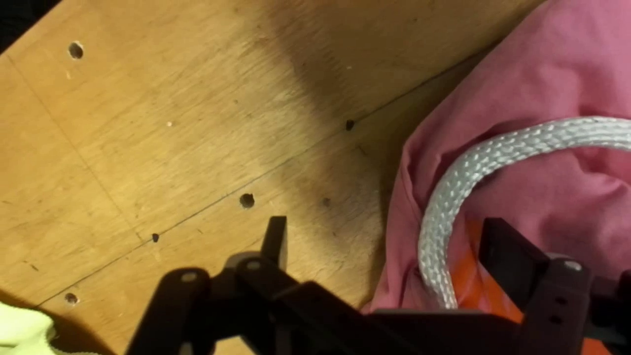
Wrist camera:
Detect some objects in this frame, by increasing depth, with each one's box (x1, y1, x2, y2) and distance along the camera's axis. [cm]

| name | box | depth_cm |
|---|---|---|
| pink cloth | [370, 0, 631, 310] | 15.4 |
| white braided rope | [418, 116, 631, 309] | 16.0 |
| orange cloth | [451, 221, 609, 355] | 17.5 |
| yellow cloth | [0, 302, 70, 355] | 26.5 |

